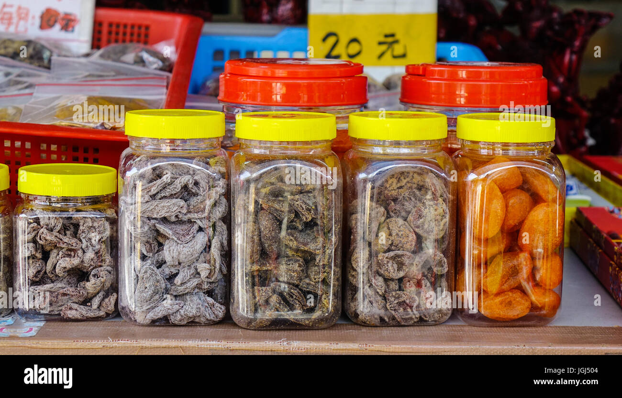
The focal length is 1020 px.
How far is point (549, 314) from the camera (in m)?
0.832
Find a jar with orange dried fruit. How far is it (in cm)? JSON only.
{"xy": [509, 221], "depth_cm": 80.7}
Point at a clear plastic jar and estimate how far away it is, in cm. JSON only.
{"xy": [286, 222], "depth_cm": 78.8}
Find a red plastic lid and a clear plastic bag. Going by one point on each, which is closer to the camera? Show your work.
Red plastic lid: at (474, 84), depth ≈ 87.2 cm
Clear plastic bag: at (92, 103), depth ≈ 101.5 cm
Compare the depths: 87.2 < 101.5
Closer: red plastic lid
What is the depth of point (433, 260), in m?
0.813
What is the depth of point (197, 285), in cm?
80.2
